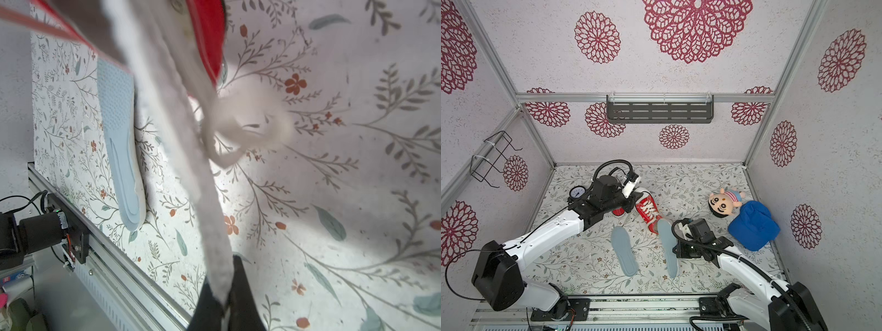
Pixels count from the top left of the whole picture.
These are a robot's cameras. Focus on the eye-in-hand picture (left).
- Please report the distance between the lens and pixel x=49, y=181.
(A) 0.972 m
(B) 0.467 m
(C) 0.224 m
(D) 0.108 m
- B
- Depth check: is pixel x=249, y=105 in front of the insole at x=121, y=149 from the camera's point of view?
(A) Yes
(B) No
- A
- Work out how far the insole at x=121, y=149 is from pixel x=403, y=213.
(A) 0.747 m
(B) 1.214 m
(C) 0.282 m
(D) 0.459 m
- C
